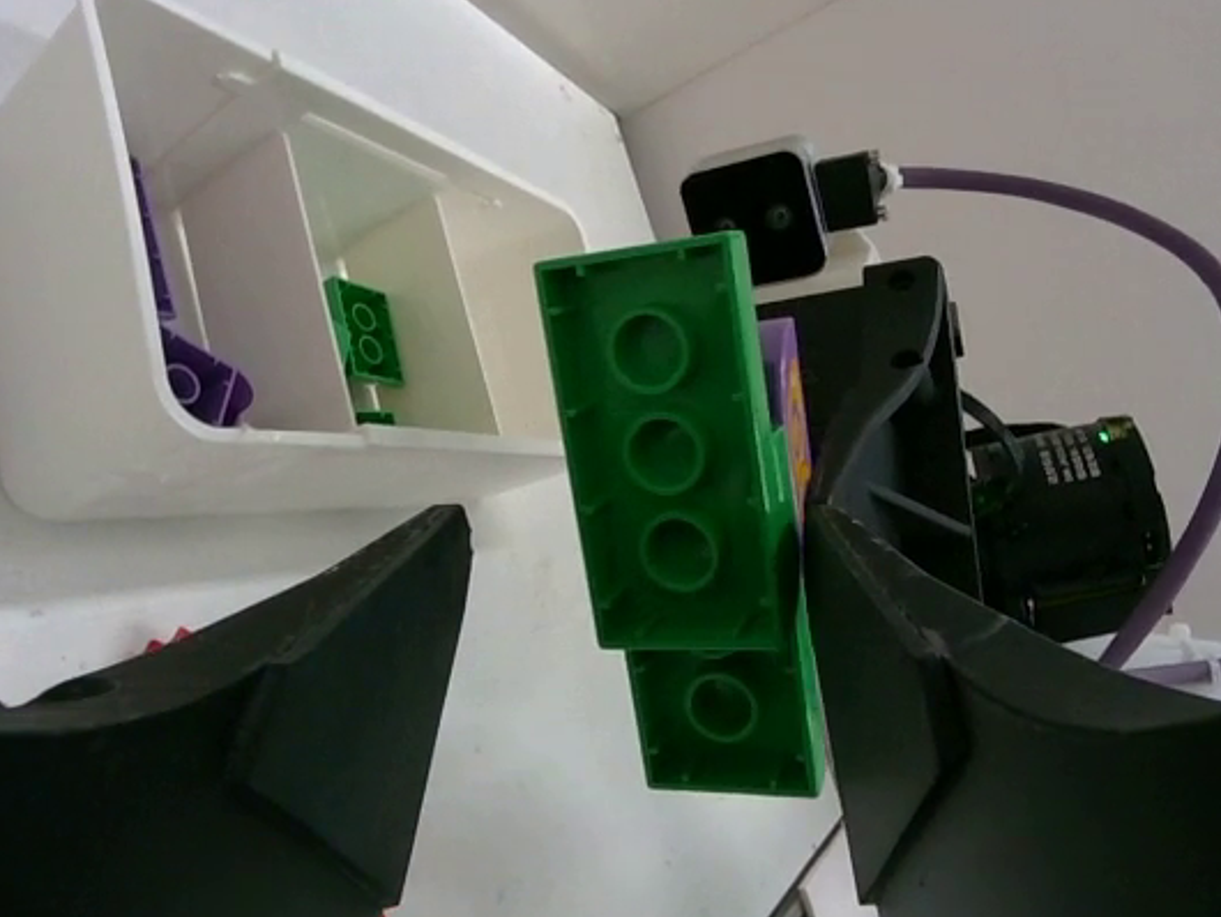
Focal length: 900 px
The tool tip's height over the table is two hundred thirteen millimetres.
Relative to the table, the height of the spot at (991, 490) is two hundred fifty-one millimetres.
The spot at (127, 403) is seventy-seven millimetres above the table.
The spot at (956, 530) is two hundred forty-six millimetres above the table.
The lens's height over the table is two hundred seventy-eight millimetres.
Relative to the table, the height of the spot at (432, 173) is eighty-one millimetres.
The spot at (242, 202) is forty-three millimetres above the table.
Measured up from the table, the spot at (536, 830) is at zero millimetres.
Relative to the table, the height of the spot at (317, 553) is zero millimetres.
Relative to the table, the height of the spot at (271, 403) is thirty-five millimetres.
